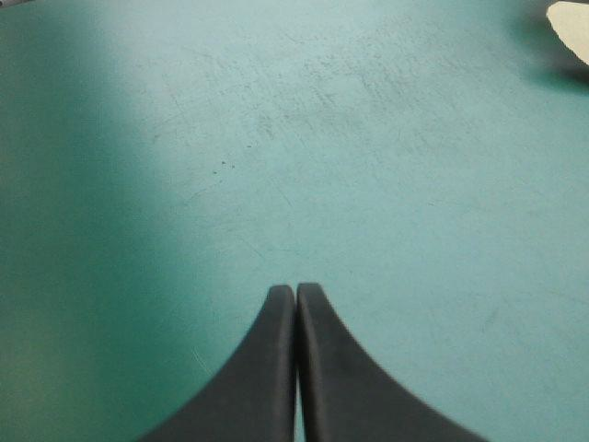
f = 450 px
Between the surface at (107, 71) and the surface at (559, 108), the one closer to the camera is the surface at (559, 108).
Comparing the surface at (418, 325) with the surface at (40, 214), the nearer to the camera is the surface at (418, 325).
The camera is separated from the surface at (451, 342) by 288 mm.
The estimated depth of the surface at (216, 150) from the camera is 418 mm.
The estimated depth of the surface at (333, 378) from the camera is 74 mm.
